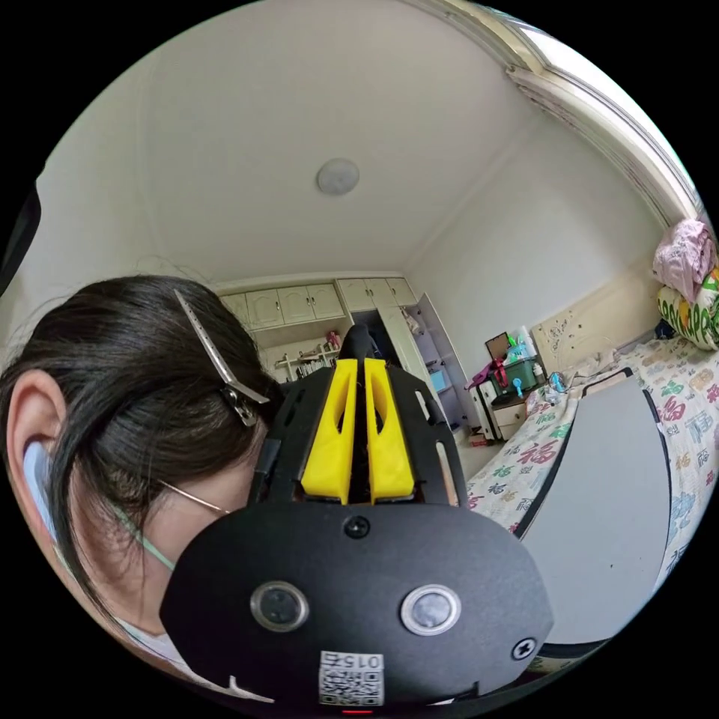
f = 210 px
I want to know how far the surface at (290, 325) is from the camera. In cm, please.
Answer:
approx. 289 centimetres
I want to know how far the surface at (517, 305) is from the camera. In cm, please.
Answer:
approx. 226 centimetres
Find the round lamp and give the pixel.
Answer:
(338, 177)
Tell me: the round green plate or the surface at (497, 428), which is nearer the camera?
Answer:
This image doesn't seem to have a round green plate in it.
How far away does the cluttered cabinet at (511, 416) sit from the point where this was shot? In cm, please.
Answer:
approx. 199 centimetres
